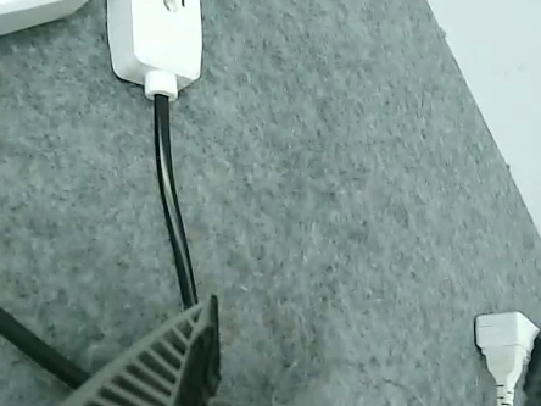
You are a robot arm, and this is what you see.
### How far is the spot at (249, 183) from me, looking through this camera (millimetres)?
230mm

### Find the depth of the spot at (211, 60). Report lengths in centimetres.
23.2cm

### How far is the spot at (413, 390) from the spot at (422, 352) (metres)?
0.023m

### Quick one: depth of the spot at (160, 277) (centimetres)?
18.8cm

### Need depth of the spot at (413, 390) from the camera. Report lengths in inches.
11.1in

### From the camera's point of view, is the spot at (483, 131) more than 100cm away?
nope

